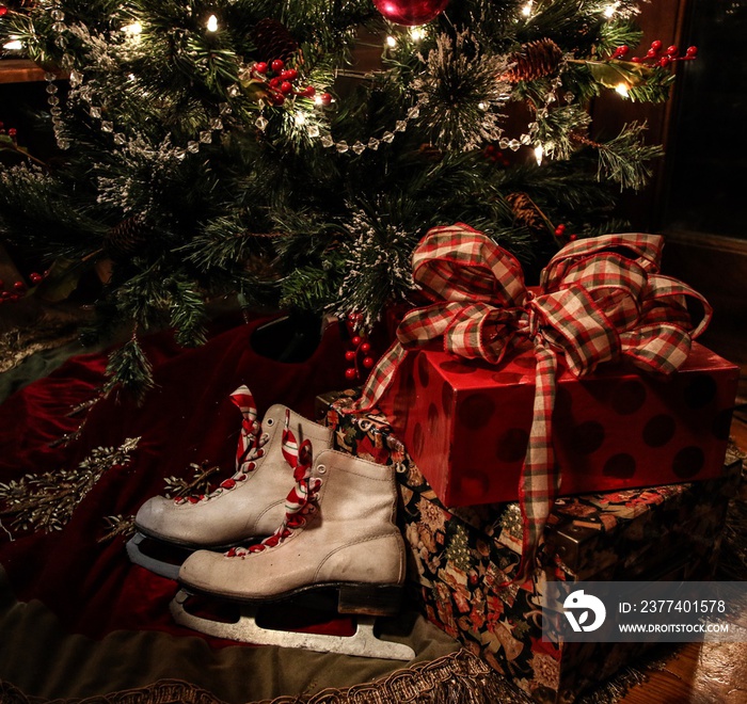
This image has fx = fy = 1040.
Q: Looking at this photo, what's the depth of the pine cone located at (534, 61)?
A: 114.9 cm
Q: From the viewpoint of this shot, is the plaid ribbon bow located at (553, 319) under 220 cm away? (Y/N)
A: Y
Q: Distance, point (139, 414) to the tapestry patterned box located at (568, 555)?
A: 63.9 cm
